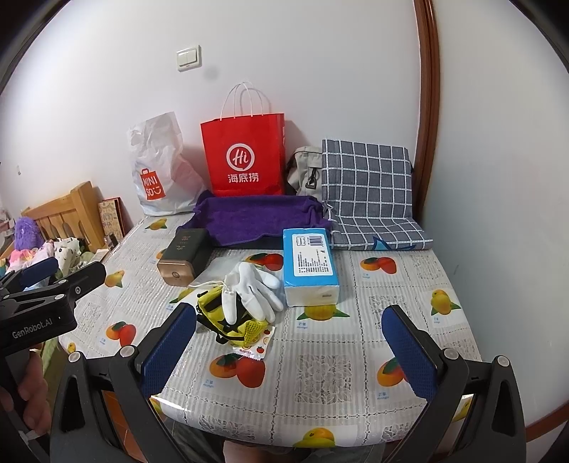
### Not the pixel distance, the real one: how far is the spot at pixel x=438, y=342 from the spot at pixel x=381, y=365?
0.118 m

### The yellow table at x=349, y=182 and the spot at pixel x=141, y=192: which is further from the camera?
I don't see the yellow table anywhere in the frame.

